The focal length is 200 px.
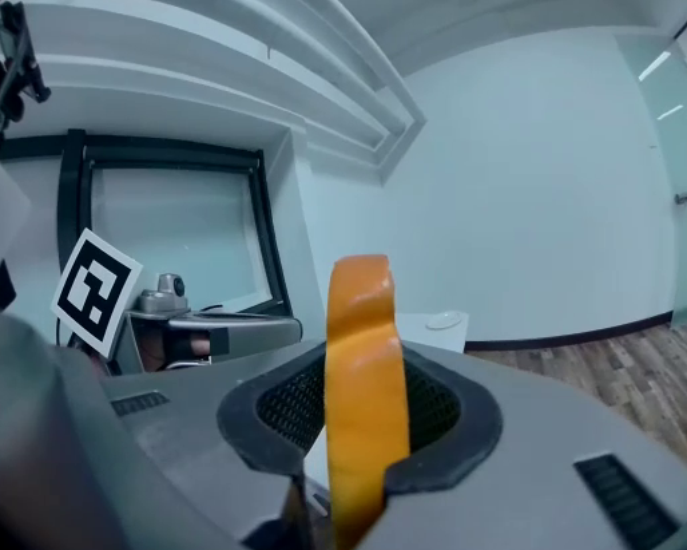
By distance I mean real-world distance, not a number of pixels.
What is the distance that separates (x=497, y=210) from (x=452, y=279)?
2.099ft

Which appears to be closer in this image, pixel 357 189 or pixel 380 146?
pixel 357 189

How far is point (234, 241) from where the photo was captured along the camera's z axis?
0.983 metres

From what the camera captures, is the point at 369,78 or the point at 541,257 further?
the point at 369,78

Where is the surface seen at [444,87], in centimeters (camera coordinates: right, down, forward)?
(78.4, -146.3, 106.8)

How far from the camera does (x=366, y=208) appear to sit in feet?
4.740

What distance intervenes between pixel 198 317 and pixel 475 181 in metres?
1.662

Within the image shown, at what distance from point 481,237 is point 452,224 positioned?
248 millimetres

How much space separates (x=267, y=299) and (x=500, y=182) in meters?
1.706

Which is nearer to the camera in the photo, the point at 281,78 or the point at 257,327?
the point at 257,327

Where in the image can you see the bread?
(362, 361)

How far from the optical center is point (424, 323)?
0.855 meters

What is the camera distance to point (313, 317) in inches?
40.73

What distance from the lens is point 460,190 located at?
4.213ft

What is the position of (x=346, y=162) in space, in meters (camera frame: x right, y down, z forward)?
(0.014, -0.798, 1.301)

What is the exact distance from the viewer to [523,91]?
0.740 m

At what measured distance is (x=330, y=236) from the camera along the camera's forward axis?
1.132 meters

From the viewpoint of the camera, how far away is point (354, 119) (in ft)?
3.883
